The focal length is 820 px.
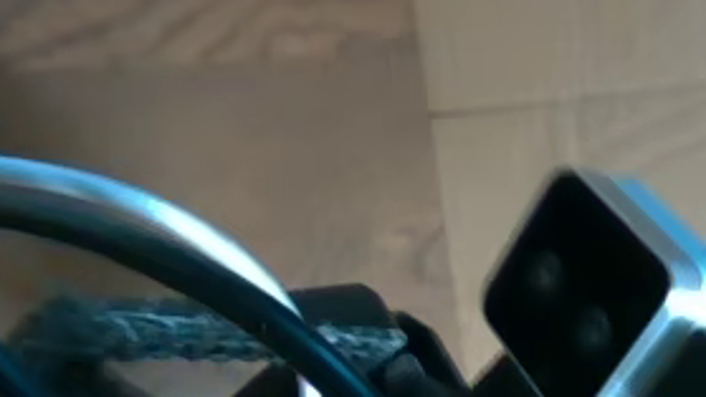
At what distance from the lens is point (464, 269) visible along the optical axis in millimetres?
882

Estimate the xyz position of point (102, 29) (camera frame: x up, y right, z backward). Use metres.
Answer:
(0.091, -0.134, -0.487)

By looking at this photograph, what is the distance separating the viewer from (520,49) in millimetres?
807

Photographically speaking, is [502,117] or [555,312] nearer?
[555,312]

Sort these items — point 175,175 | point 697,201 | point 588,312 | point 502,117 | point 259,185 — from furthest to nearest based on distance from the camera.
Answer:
point 502,117 > point 697,201 > point 259,185 > point 175,175 > point 588,312

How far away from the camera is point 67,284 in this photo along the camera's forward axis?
444 millimetres

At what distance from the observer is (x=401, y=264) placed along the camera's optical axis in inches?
30.89

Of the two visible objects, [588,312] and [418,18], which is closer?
[588,312]

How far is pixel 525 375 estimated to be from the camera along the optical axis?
170 mm

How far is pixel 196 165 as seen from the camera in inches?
21.35

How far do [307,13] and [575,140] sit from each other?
0.955 ft

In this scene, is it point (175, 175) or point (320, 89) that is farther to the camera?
point (320, 89)

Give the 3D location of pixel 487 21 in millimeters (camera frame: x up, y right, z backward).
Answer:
(172, 133, -817)

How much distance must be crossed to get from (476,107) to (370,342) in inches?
26.62

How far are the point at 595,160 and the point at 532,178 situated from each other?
0.222 ft

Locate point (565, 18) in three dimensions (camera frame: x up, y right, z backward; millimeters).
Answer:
(170, 203, -781)

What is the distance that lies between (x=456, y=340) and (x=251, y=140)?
15.59 inches

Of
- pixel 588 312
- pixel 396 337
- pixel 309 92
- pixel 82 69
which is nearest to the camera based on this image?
pixel 588 312

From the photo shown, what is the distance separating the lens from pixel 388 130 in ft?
2.579

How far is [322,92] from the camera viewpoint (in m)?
0.689

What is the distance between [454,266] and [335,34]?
30.2cm

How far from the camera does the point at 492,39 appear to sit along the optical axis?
32.24 inches

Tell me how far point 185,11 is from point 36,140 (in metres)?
0.152
